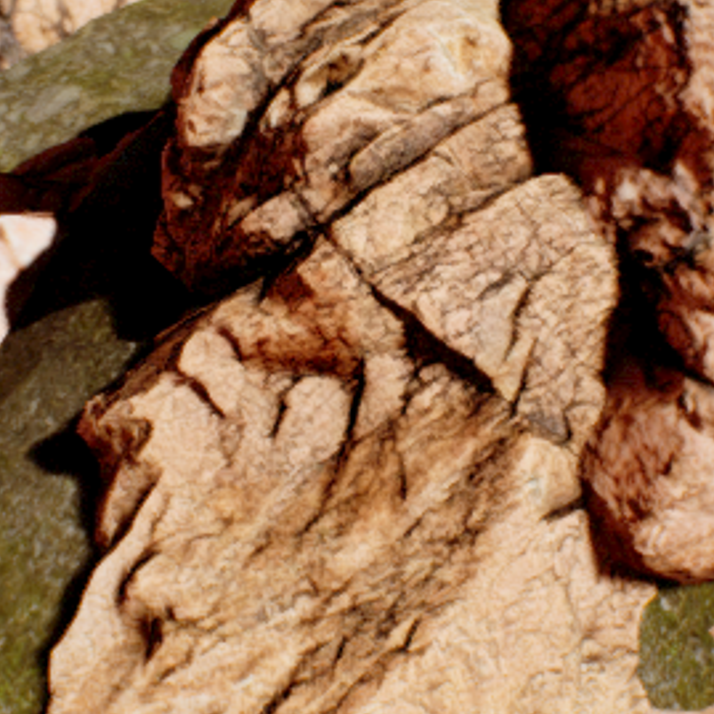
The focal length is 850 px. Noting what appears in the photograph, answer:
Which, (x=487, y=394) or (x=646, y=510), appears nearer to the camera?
(x=646, y=510)

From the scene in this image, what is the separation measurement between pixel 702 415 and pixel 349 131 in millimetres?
3057

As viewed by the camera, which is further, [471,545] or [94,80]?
[94,80]

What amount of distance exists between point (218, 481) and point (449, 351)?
198cm

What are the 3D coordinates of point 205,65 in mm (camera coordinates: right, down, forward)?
(-1129, -2208, 6196)

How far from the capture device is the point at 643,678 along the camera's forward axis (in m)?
6.07

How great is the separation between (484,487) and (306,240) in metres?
2.17

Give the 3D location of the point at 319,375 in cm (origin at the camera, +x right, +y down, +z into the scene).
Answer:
(-28, 11, 645)

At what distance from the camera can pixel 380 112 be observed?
5.96m

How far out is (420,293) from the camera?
6.03 m

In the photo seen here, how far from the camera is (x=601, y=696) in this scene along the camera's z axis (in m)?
5.98

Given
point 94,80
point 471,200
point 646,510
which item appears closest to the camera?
point 646,510

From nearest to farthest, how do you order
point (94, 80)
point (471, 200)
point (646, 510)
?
point (646, 510) < point (471, 200) < point (94, 80)

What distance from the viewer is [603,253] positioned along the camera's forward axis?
6.13m

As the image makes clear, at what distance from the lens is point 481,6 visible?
6.29 m

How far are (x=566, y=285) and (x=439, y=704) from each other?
2948 mm

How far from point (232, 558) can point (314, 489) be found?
761 millimetres

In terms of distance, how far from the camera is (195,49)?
8.10m

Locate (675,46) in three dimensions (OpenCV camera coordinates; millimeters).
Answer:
(2079, -2040, 5362)

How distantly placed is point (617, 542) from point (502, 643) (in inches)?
39.8

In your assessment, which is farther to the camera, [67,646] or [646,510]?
[67,646]

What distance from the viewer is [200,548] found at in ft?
20.8

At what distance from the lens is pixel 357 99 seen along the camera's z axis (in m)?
5.87
